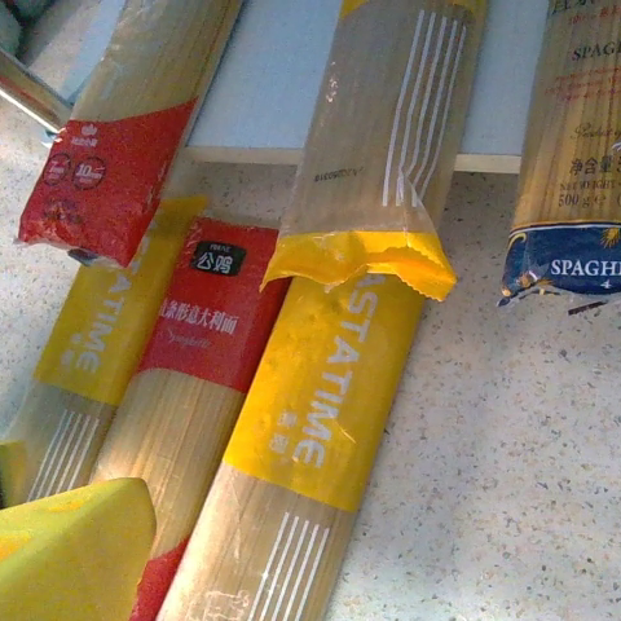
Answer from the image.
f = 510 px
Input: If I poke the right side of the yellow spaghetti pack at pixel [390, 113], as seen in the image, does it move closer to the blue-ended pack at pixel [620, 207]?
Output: no
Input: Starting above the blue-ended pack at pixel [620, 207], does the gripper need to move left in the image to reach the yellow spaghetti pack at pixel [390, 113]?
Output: yes
